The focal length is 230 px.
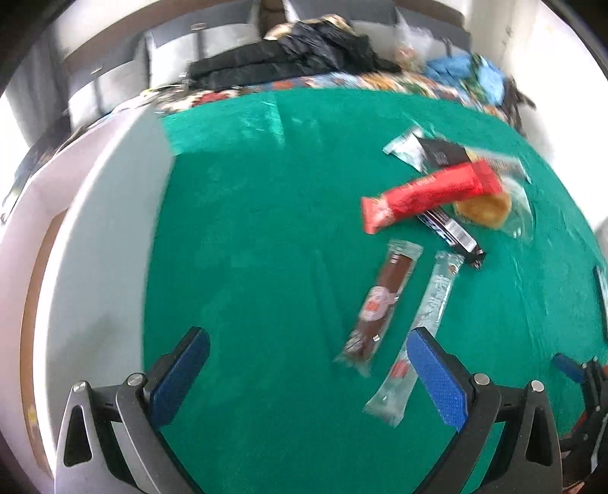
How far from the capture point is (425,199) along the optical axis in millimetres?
178

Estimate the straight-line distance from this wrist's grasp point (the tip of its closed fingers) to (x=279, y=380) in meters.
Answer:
0.05

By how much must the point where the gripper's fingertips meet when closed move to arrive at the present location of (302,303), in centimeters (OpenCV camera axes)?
(-0.4, -0.3, 4.5)

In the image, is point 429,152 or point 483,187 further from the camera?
point 429,152

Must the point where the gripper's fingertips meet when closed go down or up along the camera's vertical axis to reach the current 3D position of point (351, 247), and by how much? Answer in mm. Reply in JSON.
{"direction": "up", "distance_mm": 47}

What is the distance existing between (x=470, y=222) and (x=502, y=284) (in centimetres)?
7.9

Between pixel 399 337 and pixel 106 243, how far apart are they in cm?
23.3

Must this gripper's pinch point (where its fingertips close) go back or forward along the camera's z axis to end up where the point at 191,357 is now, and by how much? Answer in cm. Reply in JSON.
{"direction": "back", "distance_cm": 4.4}

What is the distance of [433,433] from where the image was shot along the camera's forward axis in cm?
12.1

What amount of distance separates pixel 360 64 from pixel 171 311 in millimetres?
969

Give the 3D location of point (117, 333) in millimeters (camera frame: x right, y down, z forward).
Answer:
(-138, 52, 123)

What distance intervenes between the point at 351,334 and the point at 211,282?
0.12 meters

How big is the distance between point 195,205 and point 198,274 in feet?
0.28

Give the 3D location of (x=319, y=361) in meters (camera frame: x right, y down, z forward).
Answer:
(0.008, 0.070, 0.154)

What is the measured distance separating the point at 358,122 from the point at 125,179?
32.5 centimetres

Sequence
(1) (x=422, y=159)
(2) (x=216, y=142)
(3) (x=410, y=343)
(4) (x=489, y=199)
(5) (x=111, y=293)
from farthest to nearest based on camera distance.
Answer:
(2) (x=216, y=142) > (1) (x=422, y=159) > (4) (x=489, y=199) > (5) (x=111, y=293) > (3) (x=410, y=343)

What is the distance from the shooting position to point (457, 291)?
17.9cm

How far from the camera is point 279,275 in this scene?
18.7cm

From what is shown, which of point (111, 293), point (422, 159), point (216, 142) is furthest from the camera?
point (216, 142)

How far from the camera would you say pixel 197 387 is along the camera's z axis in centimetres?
14.1

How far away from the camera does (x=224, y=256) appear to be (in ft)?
0.64

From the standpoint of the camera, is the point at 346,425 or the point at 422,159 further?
the point at 422,159

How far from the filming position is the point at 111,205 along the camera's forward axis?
0.441 feet

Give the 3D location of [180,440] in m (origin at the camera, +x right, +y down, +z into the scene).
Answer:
(-0.096, 0.135, 0.118)

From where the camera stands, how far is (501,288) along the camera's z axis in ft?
0.59

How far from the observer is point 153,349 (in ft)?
0.50

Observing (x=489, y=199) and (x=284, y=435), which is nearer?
(x=284, y=435)
